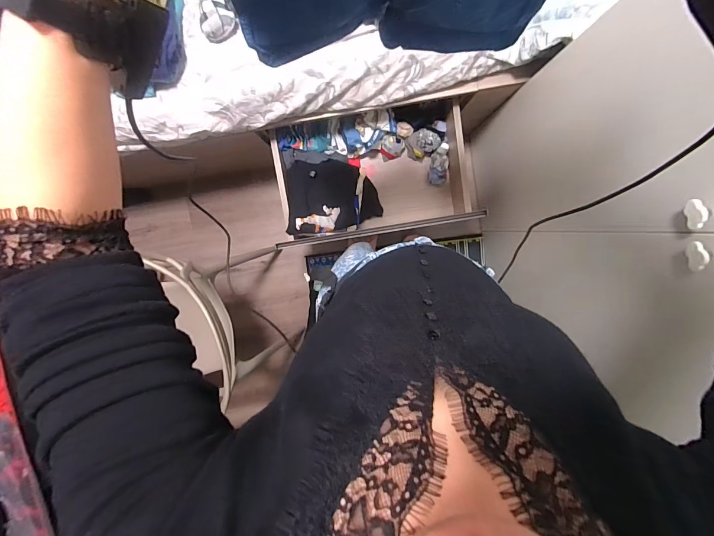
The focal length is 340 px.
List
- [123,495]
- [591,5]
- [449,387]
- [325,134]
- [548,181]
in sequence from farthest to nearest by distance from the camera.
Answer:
[325,134], [548,181], [591,5], [449,387], [123,495]

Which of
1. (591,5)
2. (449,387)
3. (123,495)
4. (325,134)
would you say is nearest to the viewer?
(123,495)

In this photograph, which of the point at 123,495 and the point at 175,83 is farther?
the point at 175,83

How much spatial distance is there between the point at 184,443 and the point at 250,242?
1.555 m

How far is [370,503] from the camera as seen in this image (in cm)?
16.8

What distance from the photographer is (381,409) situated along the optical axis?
21.1cm

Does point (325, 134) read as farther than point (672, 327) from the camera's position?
Yes

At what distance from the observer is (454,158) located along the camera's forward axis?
115.9 centimetres

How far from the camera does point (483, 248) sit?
1.491m

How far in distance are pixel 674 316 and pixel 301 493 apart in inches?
28.29

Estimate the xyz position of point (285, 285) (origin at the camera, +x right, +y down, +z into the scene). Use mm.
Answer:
(-345, 84, 1624)

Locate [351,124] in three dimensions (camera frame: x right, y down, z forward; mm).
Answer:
(-18, -460, 1085)

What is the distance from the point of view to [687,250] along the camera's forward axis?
20.36 inches

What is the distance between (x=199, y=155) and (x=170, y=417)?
155.4cm

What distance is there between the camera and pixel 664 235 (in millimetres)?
581

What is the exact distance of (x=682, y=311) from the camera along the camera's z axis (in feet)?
1.884

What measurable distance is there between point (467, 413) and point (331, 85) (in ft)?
2.872

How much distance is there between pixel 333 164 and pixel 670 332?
0.914 meters

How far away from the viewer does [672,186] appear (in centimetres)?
54.8

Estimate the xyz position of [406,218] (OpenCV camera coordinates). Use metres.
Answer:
(0.178, -0.180, 1.220)

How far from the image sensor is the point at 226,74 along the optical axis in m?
0.832

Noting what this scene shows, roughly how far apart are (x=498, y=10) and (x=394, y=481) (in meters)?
0.521

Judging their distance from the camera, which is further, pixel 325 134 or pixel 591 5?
pixel 325 134
